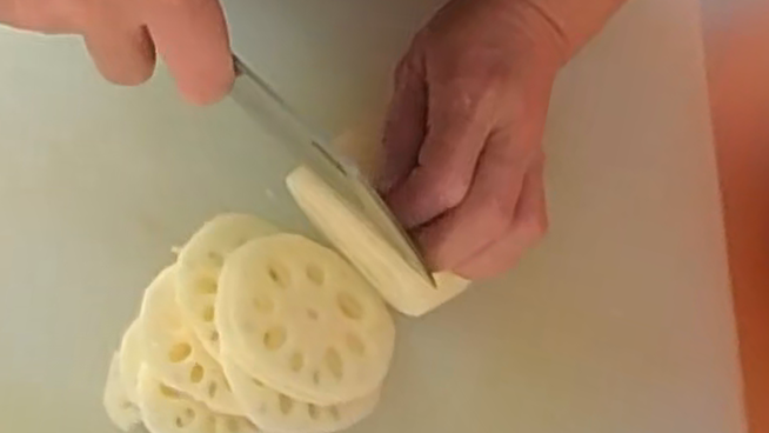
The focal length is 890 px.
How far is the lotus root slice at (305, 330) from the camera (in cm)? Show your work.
Endpoints: (214, 319), (393, 319)
True span ~ 7.6 cm
Apparent span = 393 - 214 = 179 px
Depth = focal length * true span / apparent span = 890 * 7.6 / 179 = 37.8 cm
